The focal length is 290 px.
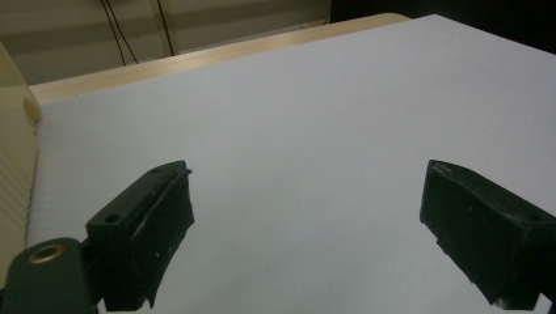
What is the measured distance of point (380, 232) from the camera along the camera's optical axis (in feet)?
0.647

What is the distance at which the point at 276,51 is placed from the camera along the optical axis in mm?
409

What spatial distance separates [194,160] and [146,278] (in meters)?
0.187

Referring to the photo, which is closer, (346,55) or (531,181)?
(531,181)

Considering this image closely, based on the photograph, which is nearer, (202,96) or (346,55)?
(202,96)

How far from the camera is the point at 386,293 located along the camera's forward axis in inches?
6.60

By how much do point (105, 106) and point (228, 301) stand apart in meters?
0.256

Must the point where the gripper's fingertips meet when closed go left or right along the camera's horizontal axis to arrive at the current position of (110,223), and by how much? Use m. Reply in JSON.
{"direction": "left", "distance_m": 0.046}

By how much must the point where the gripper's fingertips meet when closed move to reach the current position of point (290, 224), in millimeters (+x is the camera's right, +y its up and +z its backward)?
(-1, -40, -88)

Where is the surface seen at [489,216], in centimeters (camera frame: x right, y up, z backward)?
(5.0, -1.4, -6.7)

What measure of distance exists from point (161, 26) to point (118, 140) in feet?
3.978

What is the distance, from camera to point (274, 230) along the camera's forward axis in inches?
7.79

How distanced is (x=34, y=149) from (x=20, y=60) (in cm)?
115.7

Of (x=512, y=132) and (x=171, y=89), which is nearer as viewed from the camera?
(x=512, y=132)

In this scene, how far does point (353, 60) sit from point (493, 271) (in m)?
0.362

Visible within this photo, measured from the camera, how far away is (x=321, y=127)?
0.281 m

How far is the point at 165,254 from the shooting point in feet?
0.251

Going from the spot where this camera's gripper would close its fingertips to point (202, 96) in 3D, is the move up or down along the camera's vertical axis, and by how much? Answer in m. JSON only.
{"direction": "up", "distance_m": 0.077}

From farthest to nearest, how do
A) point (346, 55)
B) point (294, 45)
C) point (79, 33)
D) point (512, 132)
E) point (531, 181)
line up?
point (79, 33)
point (294, 45)
point (346, 55)
point (512, 132)
point (531, 181)

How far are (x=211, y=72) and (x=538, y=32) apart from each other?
0.781 m

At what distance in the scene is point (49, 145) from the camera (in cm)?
26.1

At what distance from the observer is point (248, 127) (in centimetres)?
28.0

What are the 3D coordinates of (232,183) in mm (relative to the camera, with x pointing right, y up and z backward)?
(-36, -21, -228)

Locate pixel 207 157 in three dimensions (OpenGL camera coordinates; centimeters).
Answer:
(-6.2, 0.0, -25.0)

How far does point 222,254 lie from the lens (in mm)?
185

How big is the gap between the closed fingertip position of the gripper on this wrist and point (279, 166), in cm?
12.9

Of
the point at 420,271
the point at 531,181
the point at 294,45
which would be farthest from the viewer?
the point at 294,45
